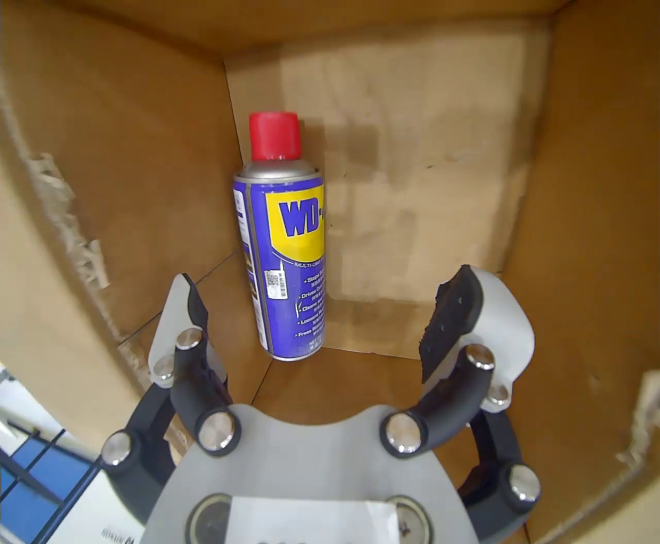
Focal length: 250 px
the corner-hugging spray can width estimate ... 59 mm.
the corner-hugging spray can span ... 191 mm.
the round metal disc at (115, 450) distance from the box at (493, 136) ... 246 mm.
